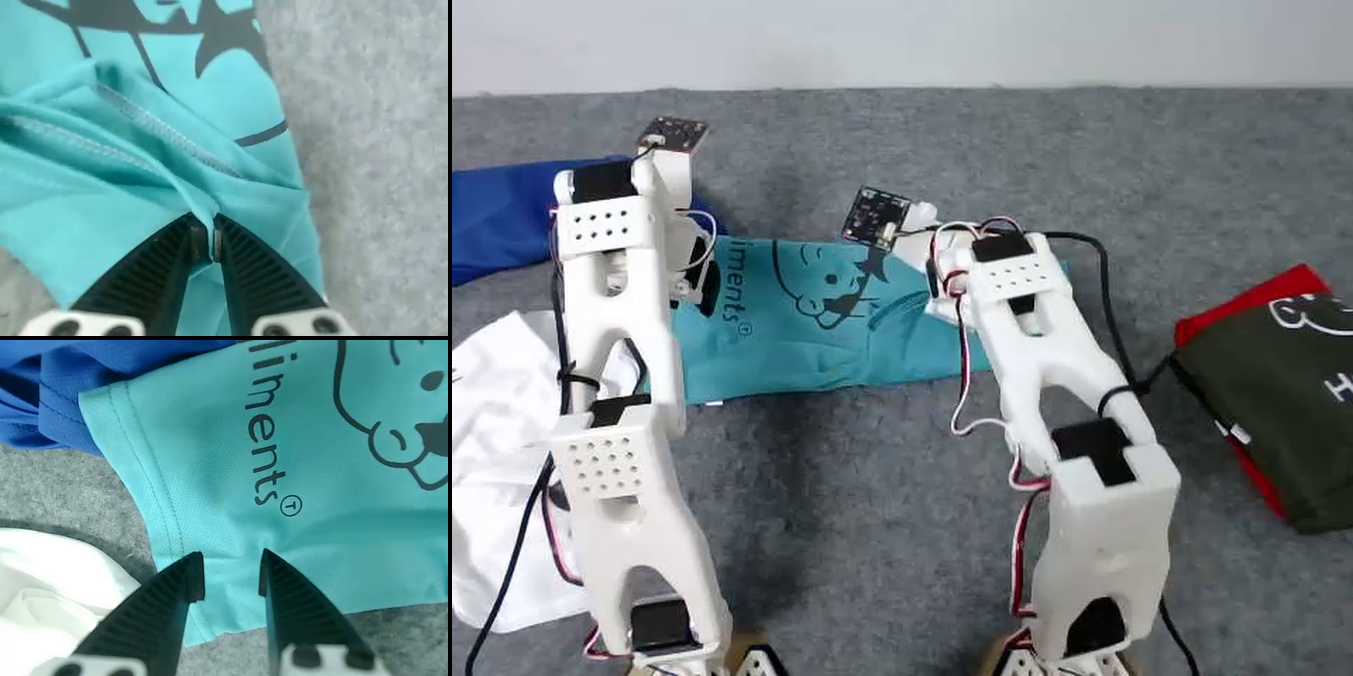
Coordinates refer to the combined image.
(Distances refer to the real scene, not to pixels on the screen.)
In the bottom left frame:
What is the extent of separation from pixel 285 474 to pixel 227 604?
7.9cm

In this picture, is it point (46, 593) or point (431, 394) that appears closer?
point (431, 394)

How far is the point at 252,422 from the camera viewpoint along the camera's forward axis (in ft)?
0.477

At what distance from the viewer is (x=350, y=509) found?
0.549ft

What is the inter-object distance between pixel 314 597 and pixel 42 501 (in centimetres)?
14.4

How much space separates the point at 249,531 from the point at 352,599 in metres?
0.072

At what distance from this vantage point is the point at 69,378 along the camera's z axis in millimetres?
120

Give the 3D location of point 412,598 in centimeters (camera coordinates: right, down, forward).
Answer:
(10.6, 5.0, 17.8)

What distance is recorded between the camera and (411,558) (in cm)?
17.2

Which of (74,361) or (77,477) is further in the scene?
(77,477)

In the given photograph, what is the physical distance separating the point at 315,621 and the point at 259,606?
91 mm

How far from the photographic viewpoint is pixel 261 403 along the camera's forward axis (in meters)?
0.142

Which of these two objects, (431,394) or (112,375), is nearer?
(112,375)

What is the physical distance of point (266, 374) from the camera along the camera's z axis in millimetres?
135

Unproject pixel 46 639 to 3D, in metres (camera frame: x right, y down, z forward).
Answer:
(-0.096, 0.071, 0.171)

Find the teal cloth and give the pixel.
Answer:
[336, 501]

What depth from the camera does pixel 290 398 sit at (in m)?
0.145

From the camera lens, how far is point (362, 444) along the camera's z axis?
156 millimetres
